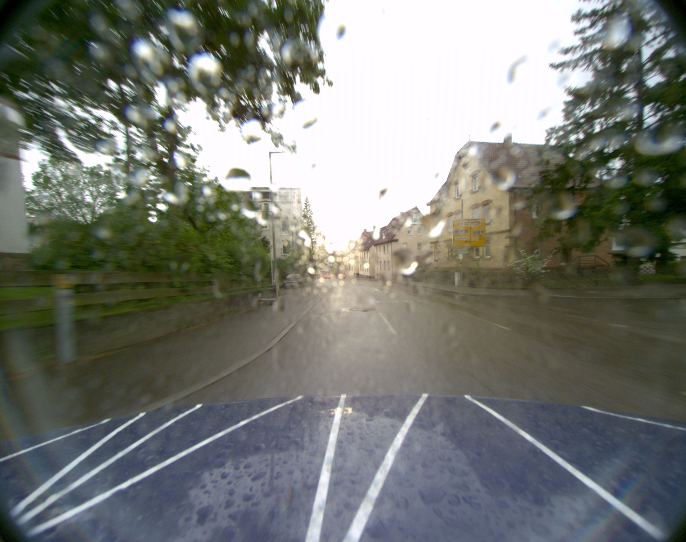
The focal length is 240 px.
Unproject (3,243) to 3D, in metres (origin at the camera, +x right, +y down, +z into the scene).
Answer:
(-14.81, -1.31, 10.46)

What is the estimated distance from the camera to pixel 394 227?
145 ft

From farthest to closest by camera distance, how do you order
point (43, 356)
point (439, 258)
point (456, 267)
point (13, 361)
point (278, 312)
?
point (439, 258)
point (456, 267)
point (278, 312)
point (43, 356)
point (13, 361)

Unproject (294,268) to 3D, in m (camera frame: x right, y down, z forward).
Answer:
(-6.01, -0.59, 28.87)

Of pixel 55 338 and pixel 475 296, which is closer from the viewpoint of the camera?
pixel 55 338

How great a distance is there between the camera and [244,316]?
9138 millimetres

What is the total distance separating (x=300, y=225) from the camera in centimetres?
3396

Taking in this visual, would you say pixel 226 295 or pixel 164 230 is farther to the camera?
pixel 226 295

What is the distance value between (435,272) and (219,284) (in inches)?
834

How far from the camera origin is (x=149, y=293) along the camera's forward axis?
5.93m

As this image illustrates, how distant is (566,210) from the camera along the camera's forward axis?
1405 centimetres

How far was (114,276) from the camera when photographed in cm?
504

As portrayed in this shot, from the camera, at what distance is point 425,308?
9960 millimetres

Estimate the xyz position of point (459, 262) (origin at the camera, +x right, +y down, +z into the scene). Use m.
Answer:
(11.55, -1.16, 24.21)

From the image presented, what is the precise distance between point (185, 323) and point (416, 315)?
23.1 feet

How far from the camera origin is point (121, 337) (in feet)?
14.9

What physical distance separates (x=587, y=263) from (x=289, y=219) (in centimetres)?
3165

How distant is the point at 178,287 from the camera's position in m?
6.66

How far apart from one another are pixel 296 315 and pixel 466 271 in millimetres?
19057

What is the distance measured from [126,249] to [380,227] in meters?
57.4

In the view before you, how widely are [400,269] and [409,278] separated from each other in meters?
8.80

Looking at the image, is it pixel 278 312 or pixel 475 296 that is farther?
pixel 475 296

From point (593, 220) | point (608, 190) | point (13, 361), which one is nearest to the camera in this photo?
point (13, 361)
